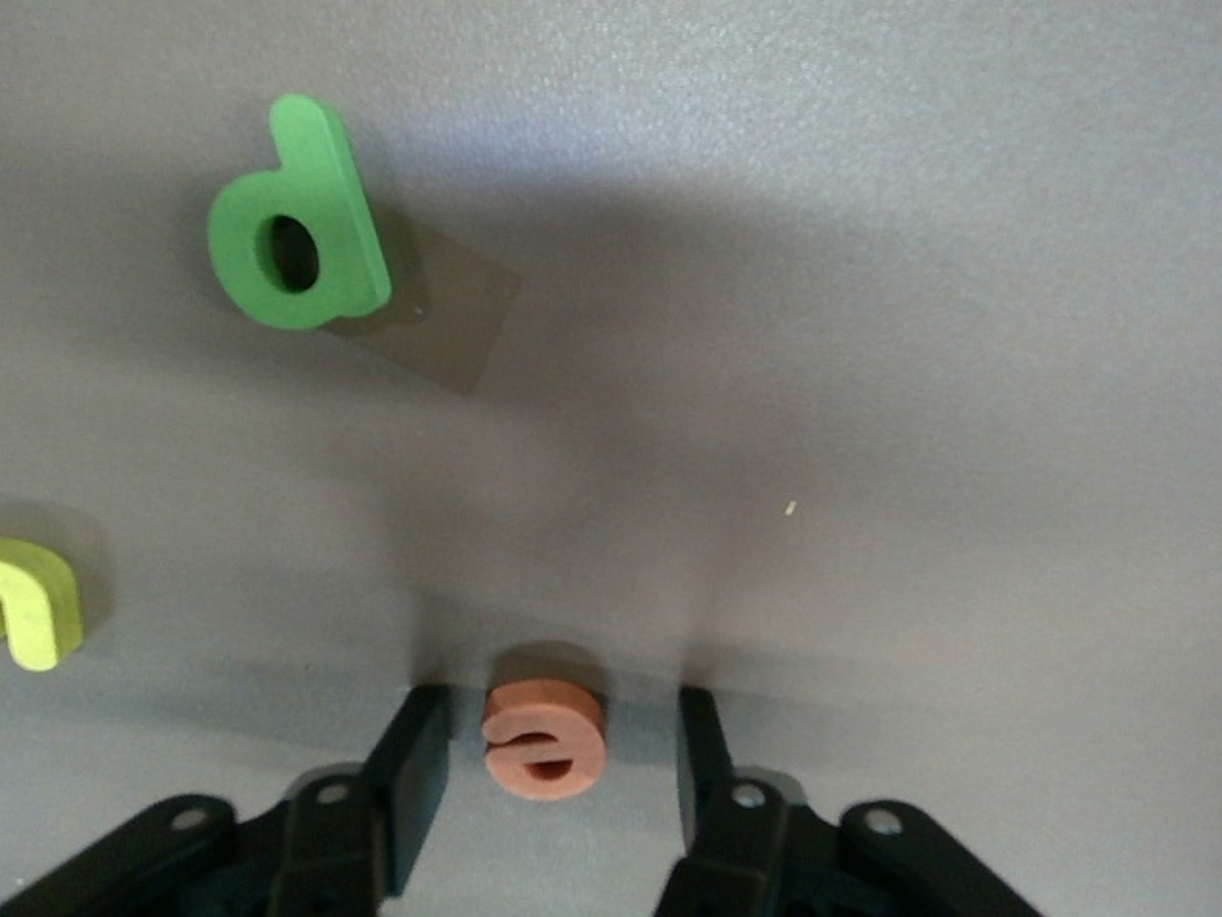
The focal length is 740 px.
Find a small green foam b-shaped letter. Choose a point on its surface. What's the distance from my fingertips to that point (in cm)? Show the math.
Where the fingertips would meet: at (567, 730), depth ≈ 16.4 cm
Small green foam b-shaped letter: at (316, 190), depth ≈ 11.0 cm
Forward = object depth − fingertip depth = 11.0 − 16.4 = -5.4 cm
Right of the fingertips ≈ -3.4 cm
Down from the fingertips ≈ -10.0 cm
Straight-line distance = √(forward² + right² + down²) = √((-5.4)² + (-3.4)² + (-10.0)²) = 11.9 cm
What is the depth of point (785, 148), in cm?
11.5
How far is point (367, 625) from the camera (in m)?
0.146
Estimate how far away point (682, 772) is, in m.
0.141
